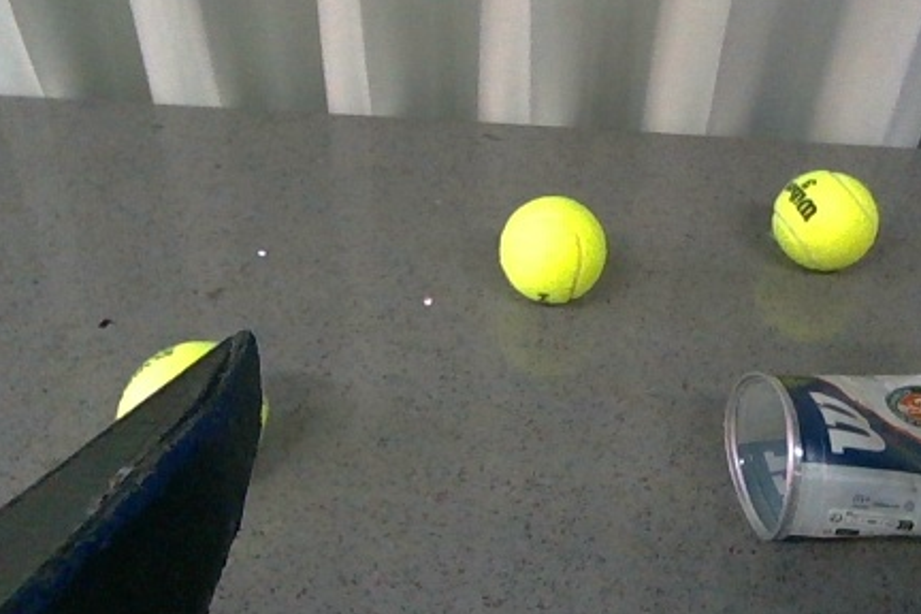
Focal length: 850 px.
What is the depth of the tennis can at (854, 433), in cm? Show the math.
Actual size ≈ 7.1 cm
Edges: (853, 376), (857, 536)
Apparent size = sqrt((857 - 853)^2 + (536 - 376)^2) = 160 px
Distance = focal length * actual size / apparent size = 850 * 7.1 / 160 = 37.7 cm
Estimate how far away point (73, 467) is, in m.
0.075
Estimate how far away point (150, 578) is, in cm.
7.6
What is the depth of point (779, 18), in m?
0.707
